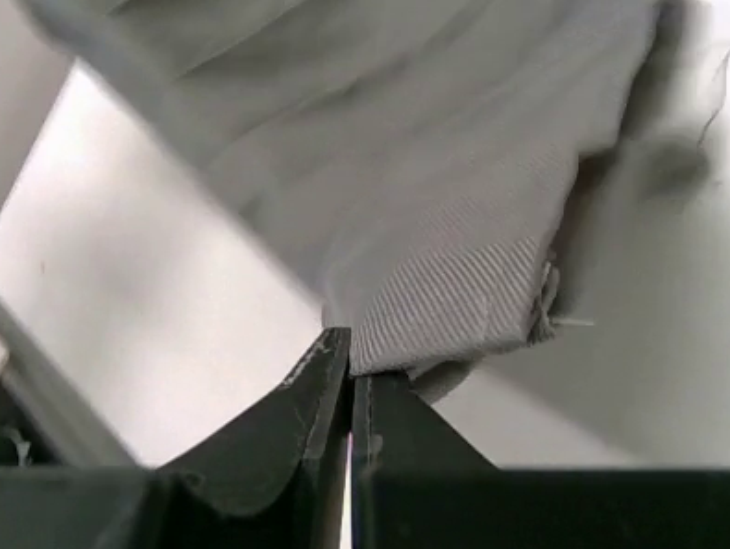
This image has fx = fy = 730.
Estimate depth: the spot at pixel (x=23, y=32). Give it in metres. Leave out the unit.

0.772

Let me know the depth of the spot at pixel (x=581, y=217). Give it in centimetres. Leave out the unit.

39.7

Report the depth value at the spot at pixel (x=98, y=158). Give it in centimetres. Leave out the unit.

70.5

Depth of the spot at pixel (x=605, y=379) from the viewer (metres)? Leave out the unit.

0.364

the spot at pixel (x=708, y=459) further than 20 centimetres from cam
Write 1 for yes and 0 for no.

1

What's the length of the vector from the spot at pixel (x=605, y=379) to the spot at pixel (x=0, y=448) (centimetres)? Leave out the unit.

53.8

